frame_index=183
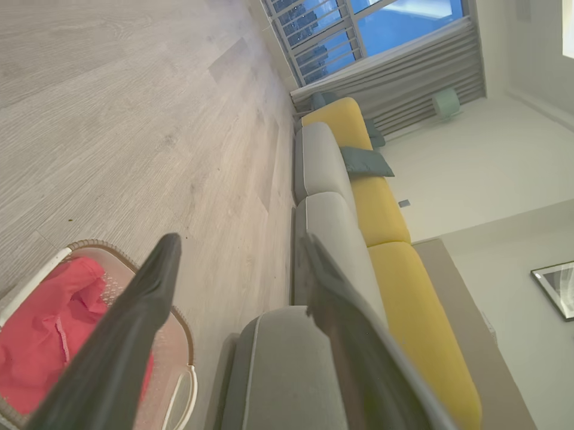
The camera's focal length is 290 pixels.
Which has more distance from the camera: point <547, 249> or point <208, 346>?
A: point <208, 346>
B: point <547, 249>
B

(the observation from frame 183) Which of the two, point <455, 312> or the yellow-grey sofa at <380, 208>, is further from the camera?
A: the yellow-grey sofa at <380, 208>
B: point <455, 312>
A

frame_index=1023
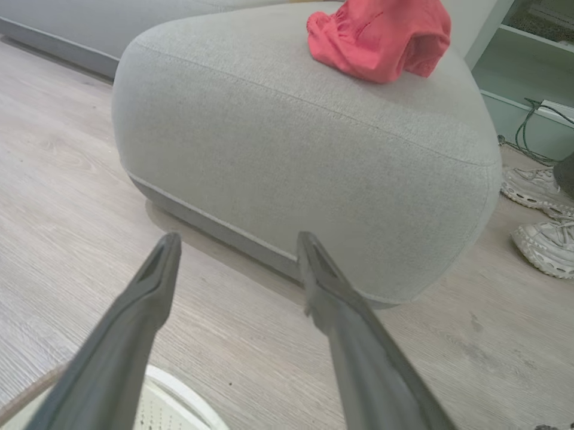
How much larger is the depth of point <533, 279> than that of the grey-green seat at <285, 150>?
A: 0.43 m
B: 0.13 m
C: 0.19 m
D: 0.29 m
A

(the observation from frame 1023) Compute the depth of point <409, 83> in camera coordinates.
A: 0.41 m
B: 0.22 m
A

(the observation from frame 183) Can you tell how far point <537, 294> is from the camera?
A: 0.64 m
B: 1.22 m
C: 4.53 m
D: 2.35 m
D

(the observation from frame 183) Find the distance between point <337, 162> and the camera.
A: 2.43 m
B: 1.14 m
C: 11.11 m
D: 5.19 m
A

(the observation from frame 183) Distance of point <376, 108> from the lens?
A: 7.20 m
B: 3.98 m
B

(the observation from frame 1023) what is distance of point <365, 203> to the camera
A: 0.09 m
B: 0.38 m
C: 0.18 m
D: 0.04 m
B

